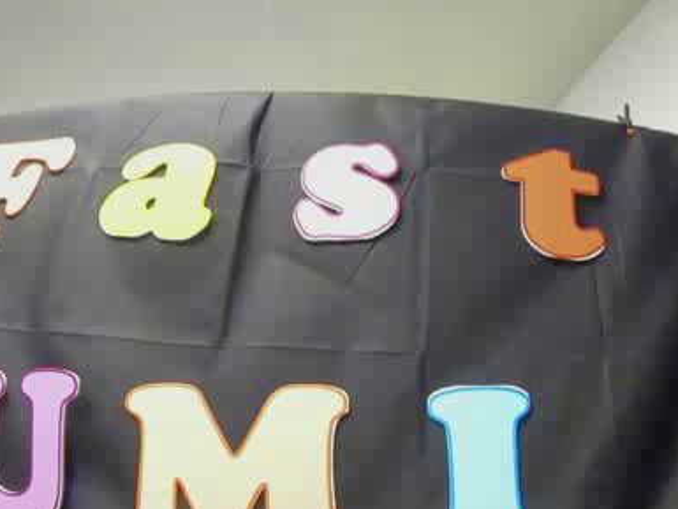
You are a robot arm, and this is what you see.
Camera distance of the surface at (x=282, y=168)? It's 97.8 cm away.
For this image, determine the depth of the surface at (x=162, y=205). 91.9 cm.
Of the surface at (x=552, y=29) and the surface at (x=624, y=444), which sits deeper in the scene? The farther one is the surface at (x=552, y=29).
